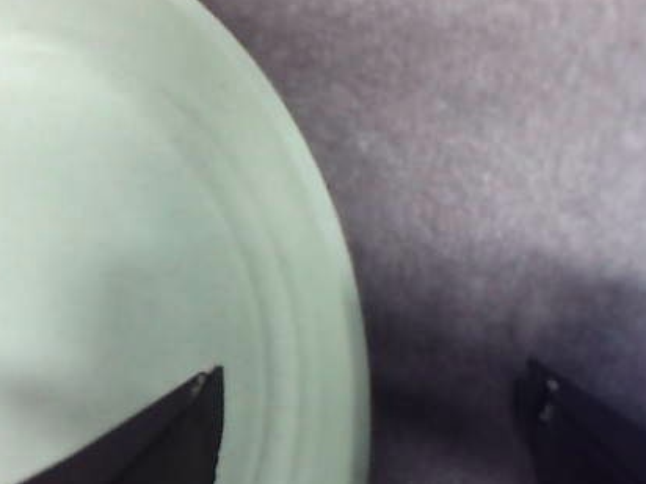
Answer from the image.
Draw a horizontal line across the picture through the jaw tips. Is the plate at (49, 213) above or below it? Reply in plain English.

The plate at (49, 213) appears above the jaw tips in the picture.

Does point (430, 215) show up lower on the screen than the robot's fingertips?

No.

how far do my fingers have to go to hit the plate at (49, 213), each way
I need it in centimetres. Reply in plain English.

The plate at (49, 213) is 7.6 centimeters left, 2.0 centimeters up and 4.5 centimeters forward.

